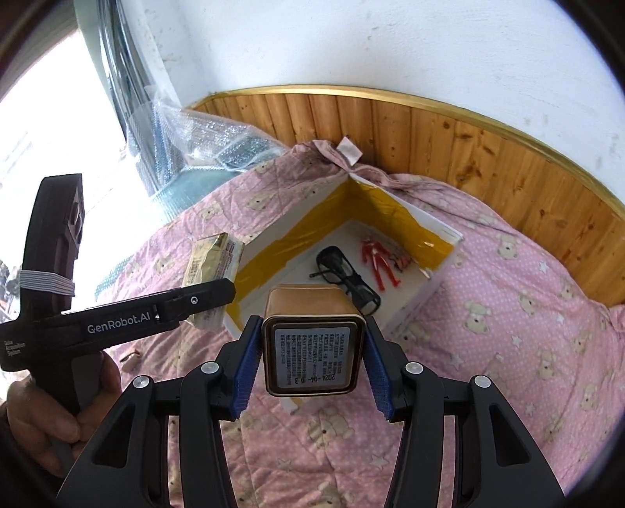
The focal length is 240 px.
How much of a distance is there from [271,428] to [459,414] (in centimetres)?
31.4

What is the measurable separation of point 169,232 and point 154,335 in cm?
28.8

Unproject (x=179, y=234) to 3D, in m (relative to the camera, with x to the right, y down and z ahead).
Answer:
(-0.342, -0.064, 0.565)

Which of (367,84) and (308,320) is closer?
(308,320)

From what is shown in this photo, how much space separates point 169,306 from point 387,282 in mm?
353

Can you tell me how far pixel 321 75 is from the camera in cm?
44.2

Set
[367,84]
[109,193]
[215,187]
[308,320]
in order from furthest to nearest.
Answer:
[109,193]
[215,187]
[367,84]
[308,320]

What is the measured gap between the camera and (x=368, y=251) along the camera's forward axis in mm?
431

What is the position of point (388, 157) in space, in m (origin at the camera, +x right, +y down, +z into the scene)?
(0.180, -0.232, 0.498)

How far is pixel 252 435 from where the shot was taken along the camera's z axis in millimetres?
277

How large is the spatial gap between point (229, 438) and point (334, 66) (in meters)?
0.728

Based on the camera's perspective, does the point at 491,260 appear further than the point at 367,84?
No

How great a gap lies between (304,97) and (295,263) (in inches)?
17.07

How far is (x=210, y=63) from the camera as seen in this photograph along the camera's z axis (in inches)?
24.74

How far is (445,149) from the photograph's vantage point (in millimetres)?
378

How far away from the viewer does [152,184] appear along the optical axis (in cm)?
89.0

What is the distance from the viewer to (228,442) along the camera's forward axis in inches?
10.71

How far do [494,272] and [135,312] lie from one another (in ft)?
1.616

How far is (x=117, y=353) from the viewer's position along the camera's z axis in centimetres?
38.6

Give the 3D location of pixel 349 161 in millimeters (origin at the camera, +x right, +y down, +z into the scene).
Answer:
(95, -233, 536)

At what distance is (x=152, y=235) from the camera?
0.579 m

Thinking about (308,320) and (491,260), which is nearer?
(308,320)

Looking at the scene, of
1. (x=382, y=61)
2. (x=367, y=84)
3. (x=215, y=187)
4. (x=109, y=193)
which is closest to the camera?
(x=382, y=61)
